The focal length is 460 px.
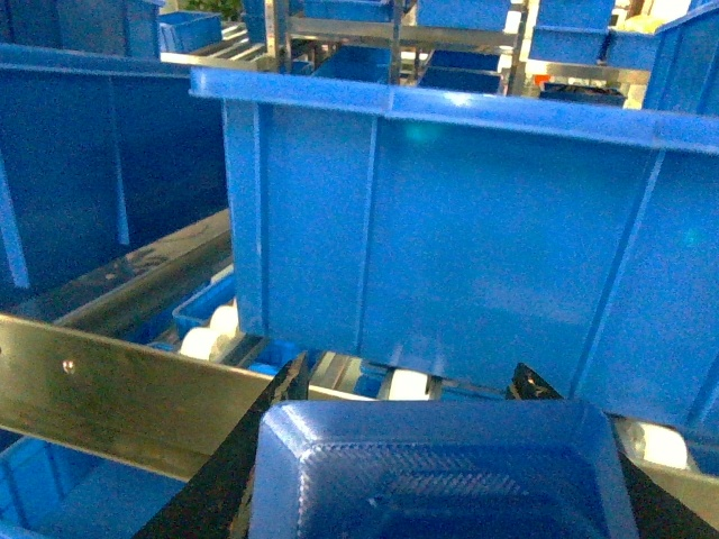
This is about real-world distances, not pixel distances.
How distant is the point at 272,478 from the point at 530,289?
217mm

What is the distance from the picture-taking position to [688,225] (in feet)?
0.728

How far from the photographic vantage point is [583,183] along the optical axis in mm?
224

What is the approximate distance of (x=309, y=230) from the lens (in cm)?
27.3

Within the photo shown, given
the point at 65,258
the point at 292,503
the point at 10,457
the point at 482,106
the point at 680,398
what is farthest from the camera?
the point at 10,457

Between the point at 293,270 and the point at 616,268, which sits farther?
the point at 293,270

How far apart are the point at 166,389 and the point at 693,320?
30.7 centimetres

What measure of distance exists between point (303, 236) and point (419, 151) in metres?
0.086

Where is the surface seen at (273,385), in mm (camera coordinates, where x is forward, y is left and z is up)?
(90, 19, -21)

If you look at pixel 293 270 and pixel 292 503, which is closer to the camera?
pixel 292 503

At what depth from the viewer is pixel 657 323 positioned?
0.245 metres

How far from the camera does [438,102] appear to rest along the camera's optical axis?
0.214 meters

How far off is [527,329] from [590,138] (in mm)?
109

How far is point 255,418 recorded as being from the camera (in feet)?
0.255

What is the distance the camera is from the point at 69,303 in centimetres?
32.4

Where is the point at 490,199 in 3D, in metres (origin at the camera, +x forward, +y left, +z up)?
(0.241, -0.063, 0.043)

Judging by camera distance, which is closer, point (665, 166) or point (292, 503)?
point (292, 503)

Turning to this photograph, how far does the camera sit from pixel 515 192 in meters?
0.233

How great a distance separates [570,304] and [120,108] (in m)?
0.379

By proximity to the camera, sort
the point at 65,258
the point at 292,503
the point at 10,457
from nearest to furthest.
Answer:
the point at 292,503, the point at 65,258, the point at 10,457

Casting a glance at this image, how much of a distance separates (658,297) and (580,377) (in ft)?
0.202

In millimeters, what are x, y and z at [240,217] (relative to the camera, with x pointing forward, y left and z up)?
(276, 79, 39)

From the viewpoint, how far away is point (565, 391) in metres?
0.270
